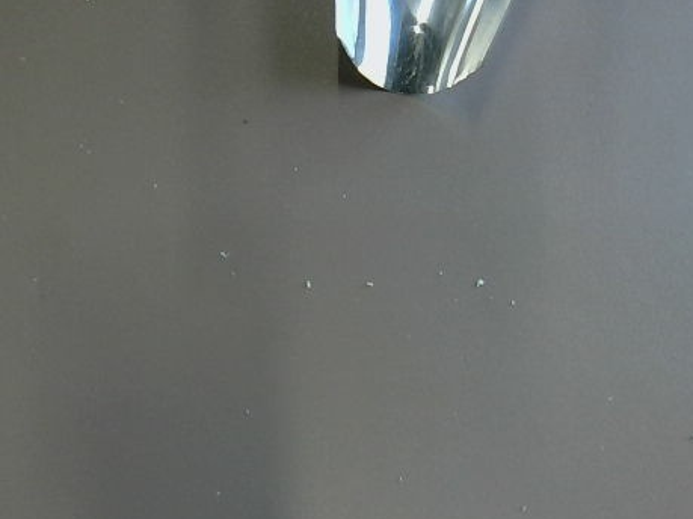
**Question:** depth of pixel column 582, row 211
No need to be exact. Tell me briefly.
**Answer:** Somewhere near 33 centimetres.

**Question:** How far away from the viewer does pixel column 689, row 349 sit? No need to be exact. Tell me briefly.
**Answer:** Close to 33 centimetres.

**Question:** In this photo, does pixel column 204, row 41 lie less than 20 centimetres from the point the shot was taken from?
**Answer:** Nope

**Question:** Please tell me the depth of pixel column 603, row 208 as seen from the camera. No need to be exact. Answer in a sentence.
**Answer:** It's roughly 33 centimetres from the lens.

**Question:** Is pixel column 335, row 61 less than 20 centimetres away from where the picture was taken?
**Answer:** Nope

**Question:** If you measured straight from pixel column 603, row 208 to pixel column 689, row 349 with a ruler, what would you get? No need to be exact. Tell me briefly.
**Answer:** Around 8 centimetres.

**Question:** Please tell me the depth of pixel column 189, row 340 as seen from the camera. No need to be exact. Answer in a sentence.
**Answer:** Its depth is about 33 centimetres.

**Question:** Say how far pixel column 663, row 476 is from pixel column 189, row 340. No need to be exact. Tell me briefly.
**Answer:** Roughly 23 centimetres.

